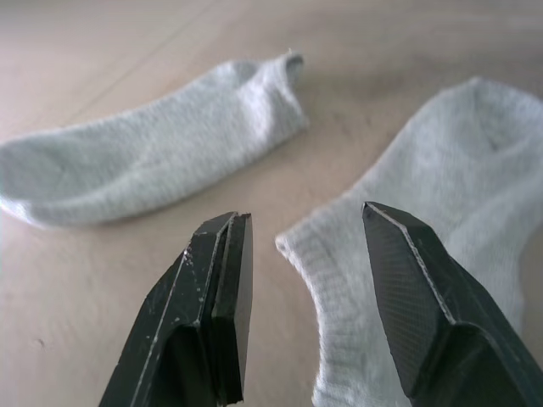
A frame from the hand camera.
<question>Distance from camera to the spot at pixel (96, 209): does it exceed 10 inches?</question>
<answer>no</answer>
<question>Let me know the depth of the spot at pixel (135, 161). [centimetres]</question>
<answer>about 16.6 centimetres</answer>
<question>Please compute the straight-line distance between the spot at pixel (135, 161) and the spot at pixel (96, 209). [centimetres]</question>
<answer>about 3.3 centimetres</answer>
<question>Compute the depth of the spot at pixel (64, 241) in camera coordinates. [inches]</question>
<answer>about 5.4 inches</answer>
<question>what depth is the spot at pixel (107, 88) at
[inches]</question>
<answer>about 8.2 inches</answer>
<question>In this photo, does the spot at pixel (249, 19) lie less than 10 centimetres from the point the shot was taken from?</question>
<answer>no</answer>
